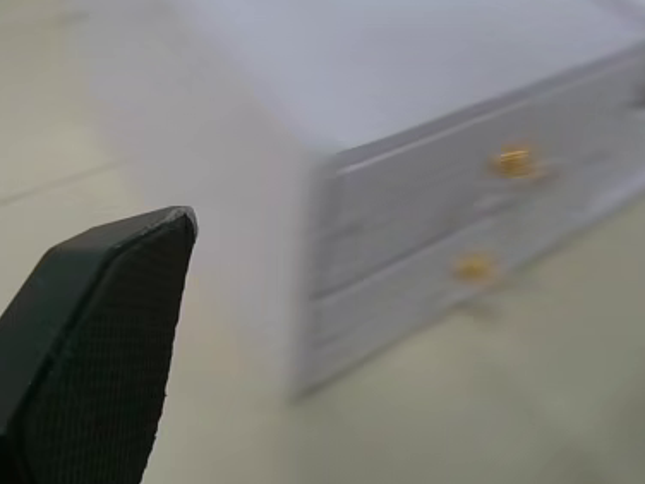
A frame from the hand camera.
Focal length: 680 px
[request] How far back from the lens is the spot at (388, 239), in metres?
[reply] The camera is 0.22 metres from the spot at (388, 239).
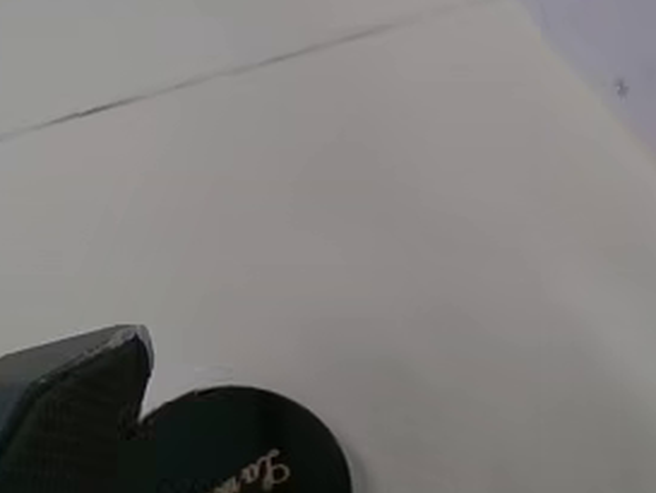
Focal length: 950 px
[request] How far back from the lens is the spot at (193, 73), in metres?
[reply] The camera is 0.32 metres from the spot at (193, 73).
